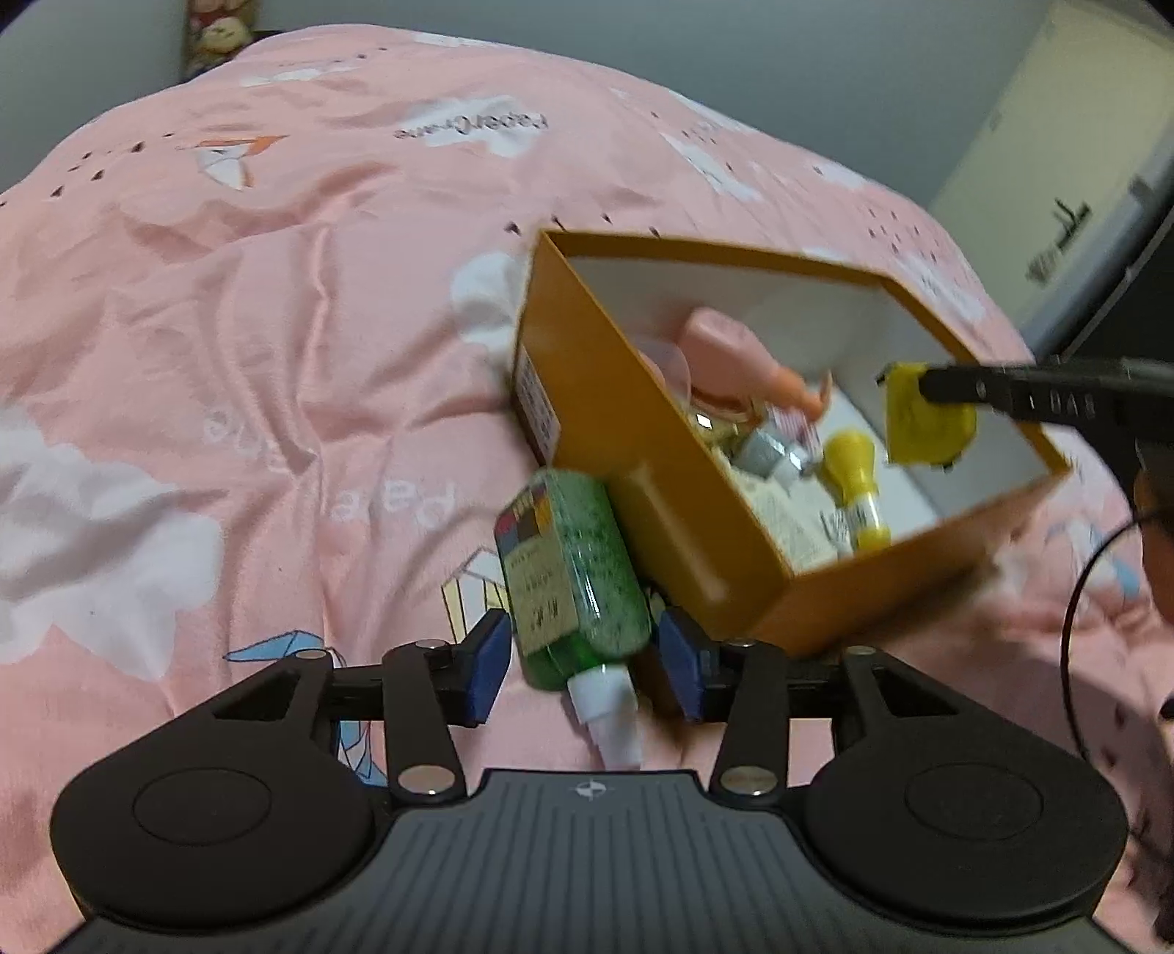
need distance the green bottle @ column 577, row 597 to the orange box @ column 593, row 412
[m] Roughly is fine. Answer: My estimate is 0.09 metres.
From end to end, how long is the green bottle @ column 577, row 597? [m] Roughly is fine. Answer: Roughly 0.07 metres.
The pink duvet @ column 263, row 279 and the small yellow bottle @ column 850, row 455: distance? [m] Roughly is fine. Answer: roughly 0.38 metres
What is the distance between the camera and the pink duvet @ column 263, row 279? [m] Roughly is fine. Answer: 0.25 metres from the camera.
